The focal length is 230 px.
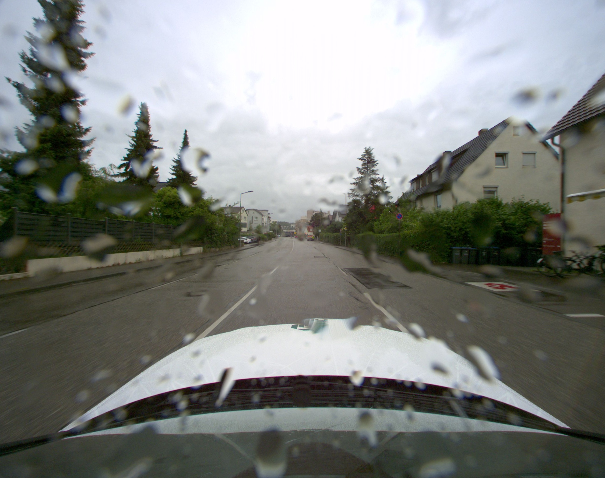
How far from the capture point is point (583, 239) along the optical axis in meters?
9.35

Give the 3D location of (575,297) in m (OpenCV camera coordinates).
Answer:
(6.45, 1.41, 5.44)

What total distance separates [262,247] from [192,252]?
14449mm

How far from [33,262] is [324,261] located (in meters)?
12.9

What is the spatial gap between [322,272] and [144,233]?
42.8ft

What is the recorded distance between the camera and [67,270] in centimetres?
957

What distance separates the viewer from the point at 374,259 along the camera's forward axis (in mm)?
15047

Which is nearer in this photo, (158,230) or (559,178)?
(559,178)

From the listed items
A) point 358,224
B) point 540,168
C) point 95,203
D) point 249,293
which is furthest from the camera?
point 358,224

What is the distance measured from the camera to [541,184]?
17232 mm

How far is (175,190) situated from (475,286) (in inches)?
944

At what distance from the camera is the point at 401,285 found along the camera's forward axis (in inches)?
284

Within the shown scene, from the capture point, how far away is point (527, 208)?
42.8ft

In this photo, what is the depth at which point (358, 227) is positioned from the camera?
29.4m

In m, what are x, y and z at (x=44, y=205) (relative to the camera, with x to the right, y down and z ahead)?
(-12.99, -1.56, 11.21)

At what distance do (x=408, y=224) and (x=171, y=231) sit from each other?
1832 centimetres

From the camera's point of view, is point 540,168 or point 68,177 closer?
point 68,177

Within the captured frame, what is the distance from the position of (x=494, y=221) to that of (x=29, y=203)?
77.1 feet

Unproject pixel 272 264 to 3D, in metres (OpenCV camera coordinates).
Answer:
(-2.04, 1.57, 13.48)

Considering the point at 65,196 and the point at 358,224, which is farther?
the point at 358,224

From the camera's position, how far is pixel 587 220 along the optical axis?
30.3 ft

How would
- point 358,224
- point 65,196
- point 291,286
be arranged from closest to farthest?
point 291,286 < point 65,196 < point 358,224

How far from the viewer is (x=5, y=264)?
7.90 metres
